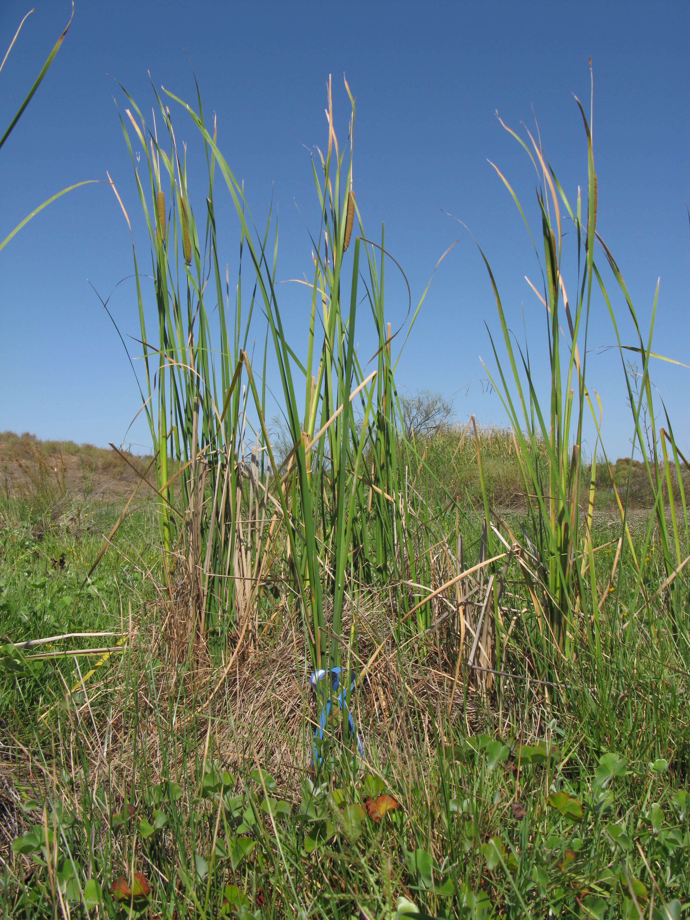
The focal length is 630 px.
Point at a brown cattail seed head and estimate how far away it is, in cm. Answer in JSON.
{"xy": [185, 232], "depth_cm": 158.2}
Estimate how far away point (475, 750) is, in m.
1.185
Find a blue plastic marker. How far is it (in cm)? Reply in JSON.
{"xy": [327, 708], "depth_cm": 132.3}
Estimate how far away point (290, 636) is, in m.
1.567
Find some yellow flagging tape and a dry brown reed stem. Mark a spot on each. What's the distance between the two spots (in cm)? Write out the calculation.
Yellow flagging tape: at (87, 674), depth ≈ 156.9 cm
Dry brown reed stem: at (427, 601), depth ≈ 156.0 cm
Gap across the image ≈ 86.2 cm
Depth gap = 156.9 - 156.0 = 0.9 cm
Total distance = √(gap across the image² + depth gap²) = √(86.2² + 0.9²) = 86.2 cm
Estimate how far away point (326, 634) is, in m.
1.378
